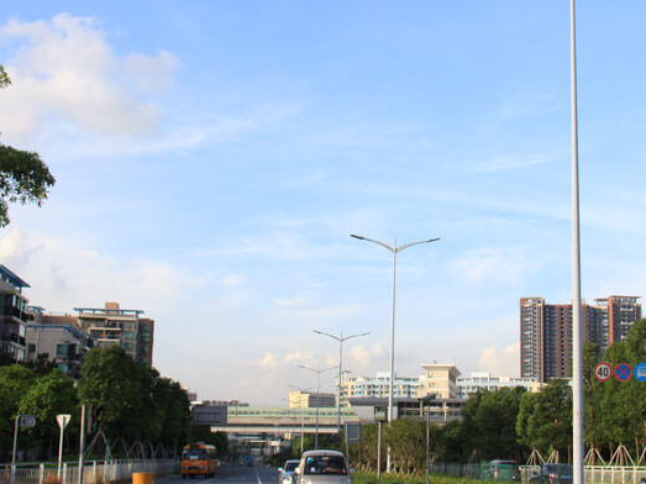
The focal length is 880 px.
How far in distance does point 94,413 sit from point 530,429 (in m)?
32.6

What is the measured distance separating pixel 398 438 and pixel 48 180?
4909 centimetres

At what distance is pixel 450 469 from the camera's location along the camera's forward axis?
242 feet

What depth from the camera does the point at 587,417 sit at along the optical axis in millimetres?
61014

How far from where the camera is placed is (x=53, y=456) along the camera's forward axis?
228 ft

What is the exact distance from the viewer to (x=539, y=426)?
6734 cm

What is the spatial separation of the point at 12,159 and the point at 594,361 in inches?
1903

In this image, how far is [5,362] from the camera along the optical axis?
81.0 metres

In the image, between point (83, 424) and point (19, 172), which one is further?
point (83, 424)

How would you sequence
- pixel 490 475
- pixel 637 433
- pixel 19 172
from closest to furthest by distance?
1. pixel 19 172
2. pixel 490 475
3. pixel 637 433

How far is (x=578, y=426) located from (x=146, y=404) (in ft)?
209

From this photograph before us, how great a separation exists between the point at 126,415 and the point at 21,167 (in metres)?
44.3

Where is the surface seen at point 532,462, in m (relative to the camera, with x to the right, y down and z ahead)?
(18.71, 19.64, 77.14)

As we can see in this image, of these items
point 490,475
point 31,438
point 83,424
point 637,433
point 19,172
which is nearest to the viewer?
point 19,172

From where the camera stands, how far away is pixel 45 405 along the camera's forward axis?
5914cm

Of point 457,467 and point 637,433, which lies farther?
point 457,467

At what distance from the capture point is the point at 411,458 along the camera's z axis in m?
69.1

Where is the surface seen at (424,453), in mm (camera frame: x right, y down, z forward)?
(7840, 16336, 67396)

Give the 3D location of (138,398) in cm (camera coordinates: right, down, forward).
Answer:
(-1335, 1140, 6531)

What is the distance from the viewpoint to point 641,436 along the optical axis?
57.0 meters

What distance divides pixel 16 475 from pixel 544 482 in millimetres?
20999

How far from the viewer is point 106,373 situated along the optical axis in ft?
204

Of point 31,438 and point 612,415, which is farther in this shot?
point 31,438
